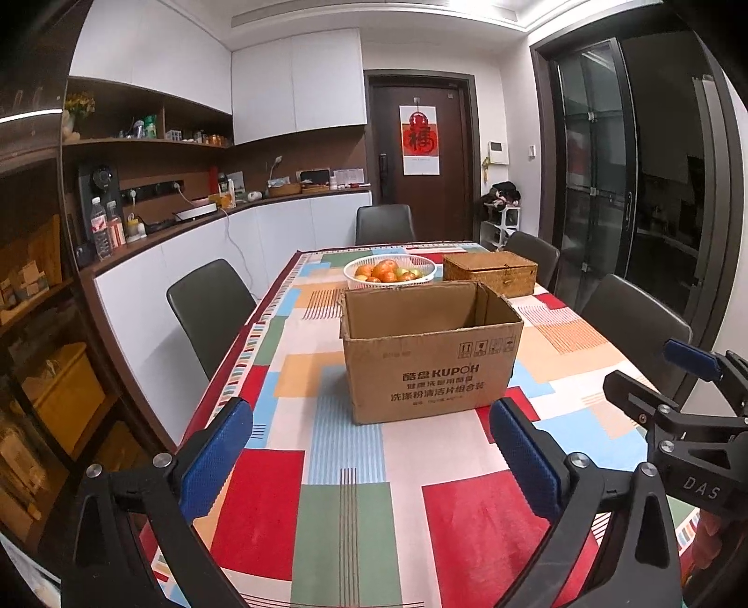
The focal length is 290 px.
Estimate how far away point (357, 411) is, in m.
0.38
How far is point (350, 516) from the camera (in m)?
0.27
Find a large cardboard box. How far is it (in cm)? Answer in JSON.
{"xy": [432, 349], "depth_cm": 33.8}
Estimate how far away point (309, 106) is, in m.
1.64
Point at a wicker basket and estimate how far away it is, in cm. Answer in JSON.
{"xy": [507, 273], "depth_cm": 70.6}
